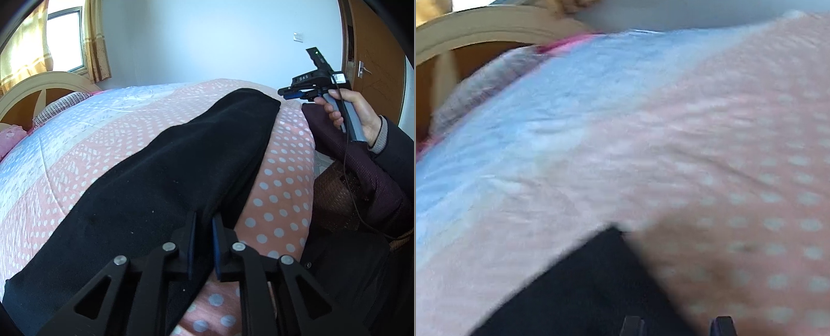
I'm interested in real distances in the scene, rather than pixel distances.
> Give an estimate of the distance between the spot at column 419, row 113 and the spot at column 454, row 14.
0.52 m
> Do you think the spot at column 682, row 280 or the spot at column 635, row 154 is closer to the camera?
the spot at column 682, row 280
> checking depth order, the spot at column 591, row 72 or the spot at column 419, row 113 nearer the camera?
the spot at column 591, row 72
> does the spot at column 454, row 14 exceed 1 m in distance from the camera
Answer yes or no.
yes
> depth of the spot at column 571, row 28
1.84 m
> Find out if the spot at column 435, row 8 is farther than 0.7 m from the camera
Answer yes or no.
yes
